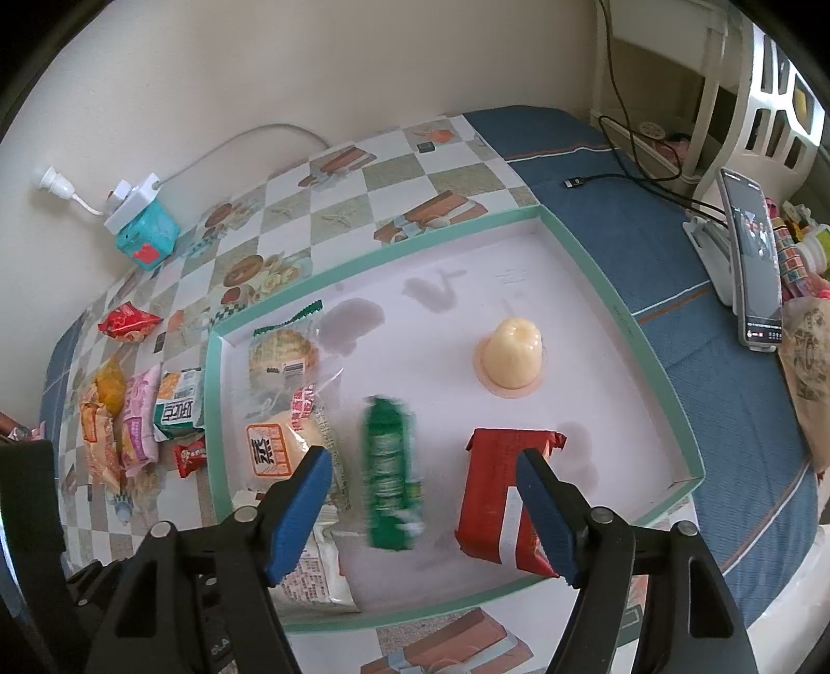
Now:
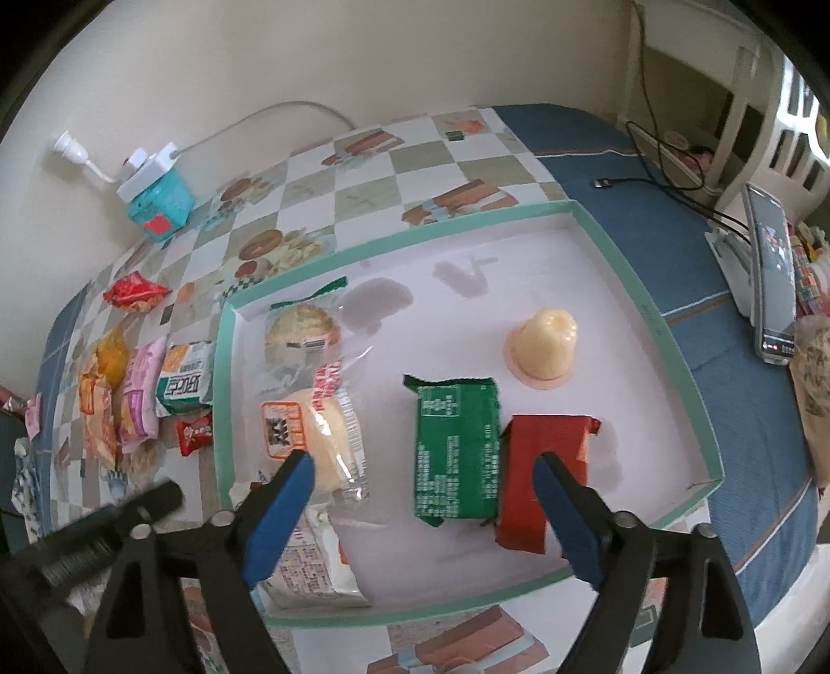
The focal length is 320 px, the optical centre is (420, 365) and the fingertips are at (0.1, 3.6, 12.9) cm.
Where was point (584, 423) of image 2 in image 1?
[546, 436]
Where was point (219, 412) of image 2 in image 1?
[211, 435]
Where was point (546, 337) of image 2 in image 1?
[508, 348]
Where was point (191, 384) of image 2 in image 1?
[185, 410]
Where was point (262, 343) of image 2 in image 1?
[246, 369]
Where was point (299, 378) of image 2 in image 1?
[278, 402]
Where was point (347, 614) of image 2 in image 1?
[339, 619]
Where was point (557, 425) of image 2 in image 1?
[517, 438]
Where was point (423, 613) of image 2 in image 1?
[408, 616]
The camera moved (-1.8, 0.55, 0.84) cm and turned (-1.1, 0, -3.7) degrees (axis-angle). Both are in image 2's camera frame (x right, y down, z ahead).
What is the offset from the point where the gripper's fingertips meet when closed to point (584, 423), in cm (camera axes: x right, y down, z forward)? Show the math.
Same point in image 1: (546, 436)
Lens distortion: too large to triangulate
Depth: about 14.2 cm
Right of the camera: about 8.1 cm
Down from the camera: about 2.9 cm
Offset = (right, down, depth) - fingertips = (8.1, 2.9, 14.2) - (0.1, 3.6, 12.9) = (8.0, -0.7, 1.3) cm
Would closing now pinch that exact spot? no
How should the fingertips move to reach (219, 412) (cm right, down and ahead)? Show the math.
Same point in image 1: (211, 435)
Lens distortion: too large to triangulate
Depth: about 17.9 cm
Right of the camera: about -13.3 cm
Down from the camera: about 3.1 cm
Offset = (right, down, depth) - fingertips = (-13.3, 3.1, 17.9) - (0.1, 3.6, 12.9) = (-13.4, -0.5, 5.0) cm
Would closing now pinch that exact spot? no
